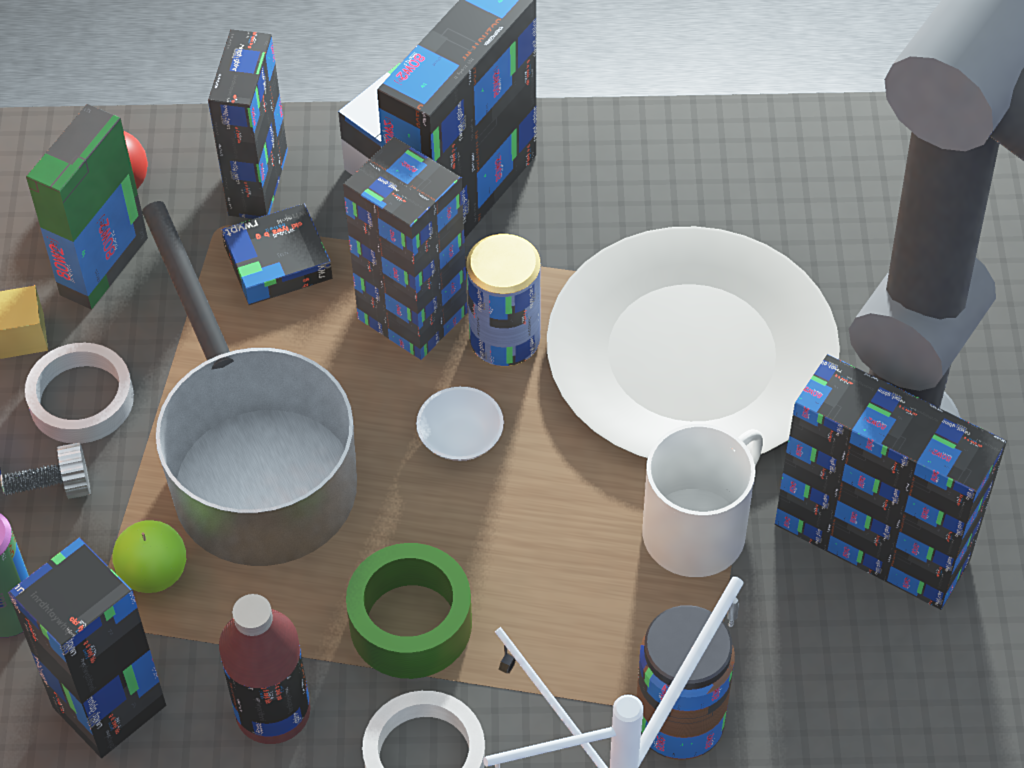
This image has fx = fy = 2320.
[request] I'd like the distance from the camera to the can at <504, 299>. (in centimetres) A rough figure will do. Don't use digits.
[reply] Two hundred six centimetres.
[request] The jar at <701, 692> is how far from the camera in centimetres? A rough figure will do. Don't use digits.
[reply] One hundred eighty-three centimetres.
[request] What is the Euclidean distance between the jar at <701, 692> and the point at <788, 359> in centimetres? A rough figure will do. Don't use digits.
[reply] Forty-three centimetres.
[request] Calculate the distance from the can at <504, 299> to the box at <277, 254>. (in centimetres) A rough figure will do. Don't use digits.
[reply] Twenty-six centimetres.
[request] Can you tell me whether the point at <721, 88> or the box at <277, 254> is closer to the camera?
[reply] The box at <277, 254>.
[request] If I'm looking through this camera, how far away is the point at <388, 255> in centimetres? A rough figure will do. Don't use digits.
[reply] Two hundred six centimetres.
[request] Who's farther from the camera here, the point at <143, 93> or the point at <271, 82>?
[reply] The point at <143, 93>.
[request] Estimate how far the point at <388, 255> lies from the point at <271, 82> in the physical scene. (in centimetres) A rough figure will do. Don't use digits.
[reply] Twenty-five centimetres.
